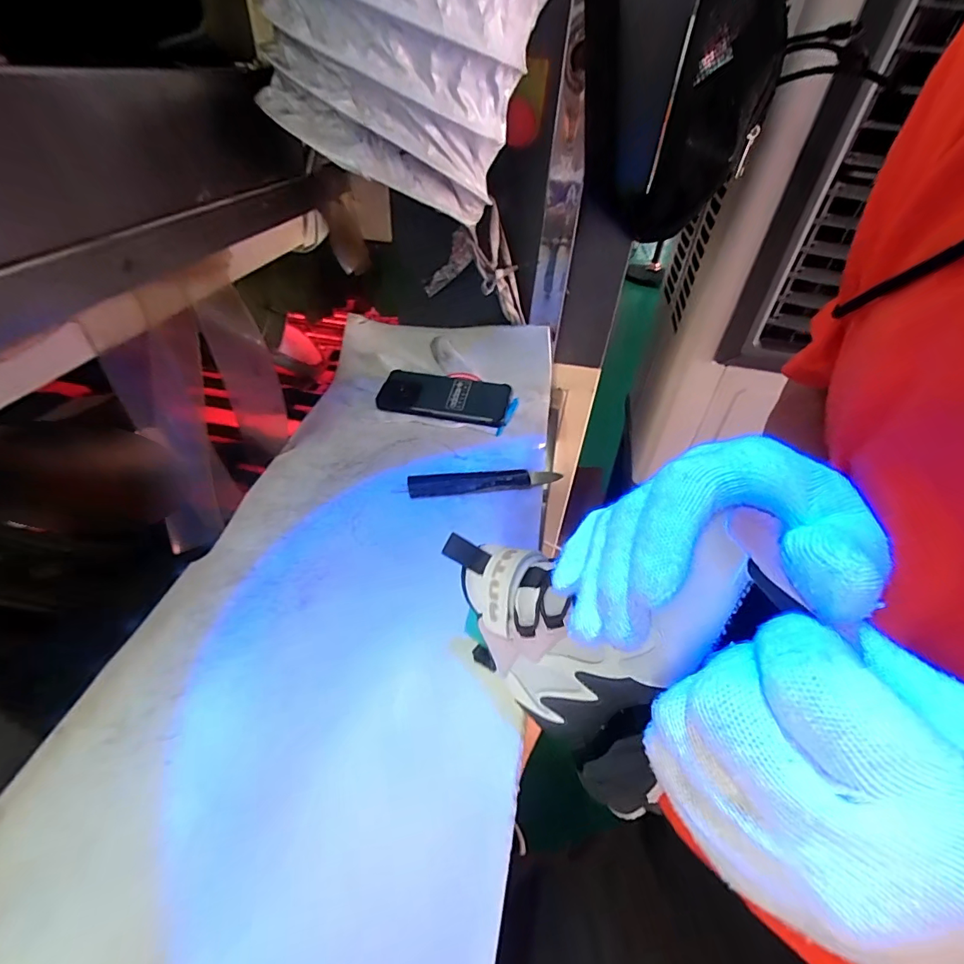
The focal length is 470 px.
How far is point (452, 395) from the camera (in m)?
0.604
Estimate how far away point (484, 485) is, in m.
0.497
